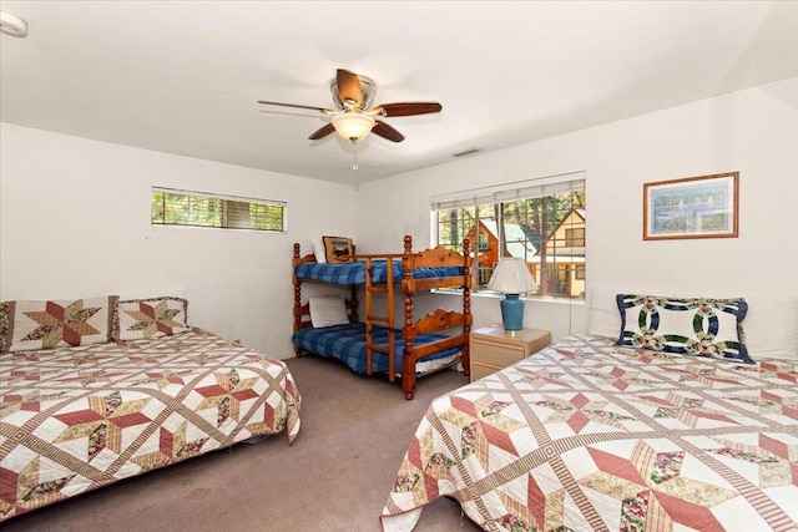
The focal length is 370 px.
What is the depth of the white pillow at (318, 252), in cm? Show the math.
Endpoints: (315, 237), (321, 263)
True span ≈ 31.6 cm
Apparent span = √((321 − 315)² + (263 − 237)²) = 27 px
Depth = focal length × true span ÷ apparent span = 370 × 31.6 ÷ 27 = 433.0 cm
